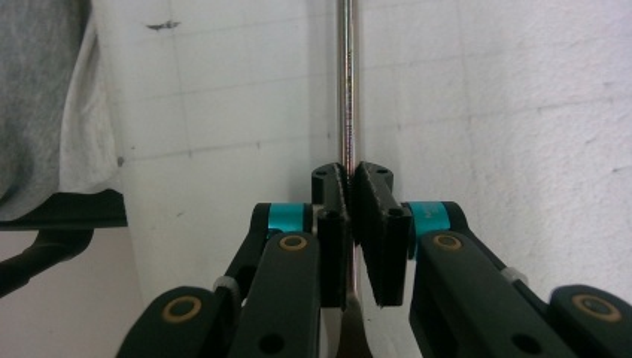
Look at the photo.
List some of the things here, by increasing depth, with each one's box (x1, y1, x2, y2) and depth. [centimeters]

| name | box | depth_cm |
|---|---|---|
| gray fabric | [0, 0, 86, 221] | 17.2 |
| gray fabric | [58, 16, 118, 194] | 21.7 |

